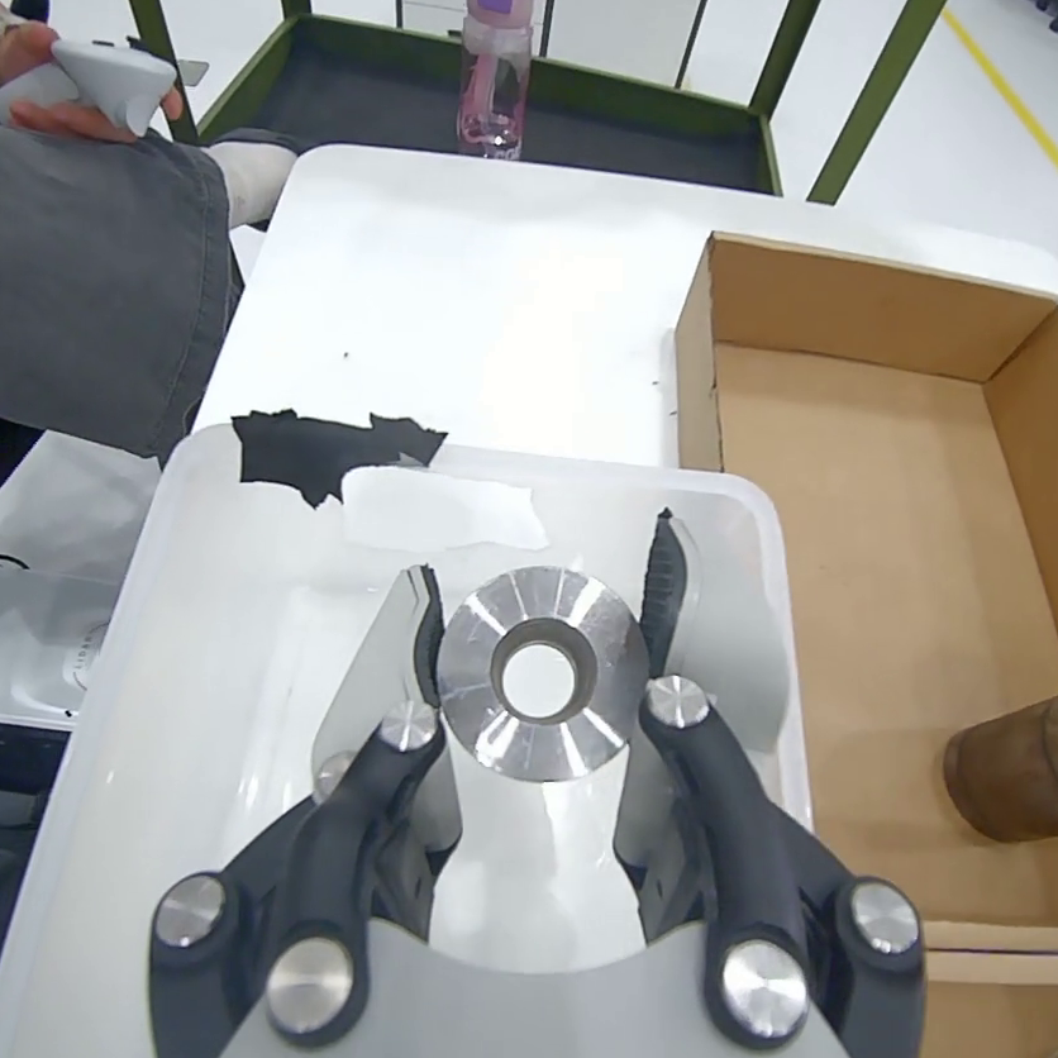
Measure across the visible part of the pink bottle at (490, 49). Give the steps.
Physical size ≈ 7.2 cm
Endpoints: (463, 48), (532, 52)
Size in the image = √((532 - 463)² + (52 - 48)²) = 69 px
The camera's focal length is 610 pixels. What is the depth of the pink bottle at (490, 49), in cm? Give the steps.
Depth = focal length × physical size / size in the image = 610 × 7.2 / 69 = 63.7 cm
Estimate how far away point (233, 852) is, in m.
0.224
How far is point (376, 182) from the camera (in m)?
0.405
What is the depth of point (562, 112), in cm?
80.4
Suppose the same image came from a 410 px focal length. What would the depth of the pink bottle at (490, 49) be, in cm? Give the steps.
Depth = focal length × physical size / size in the image = 410 × 7.2 / 69 = 42.8 cm
